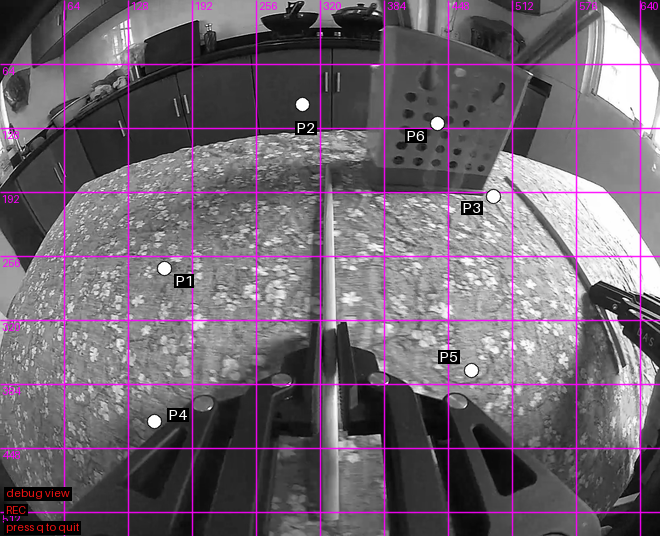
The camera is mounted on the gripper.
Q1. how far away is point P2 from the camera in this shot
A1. About 1.085 meters

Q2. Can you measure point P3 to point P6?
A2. About 0.119 meters

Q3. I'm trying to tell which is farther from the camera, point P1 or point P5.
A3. Point P1

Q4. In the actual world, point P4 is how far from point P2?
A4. About 1.350 meters

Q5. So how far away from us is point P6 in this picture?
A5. About 0.166 meters

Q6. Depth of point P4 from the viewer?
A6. About 0.094 meters

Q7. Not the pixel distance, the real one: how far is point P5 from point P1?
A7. About 0.213 meters

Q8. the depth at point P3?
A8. About 0.228 meters

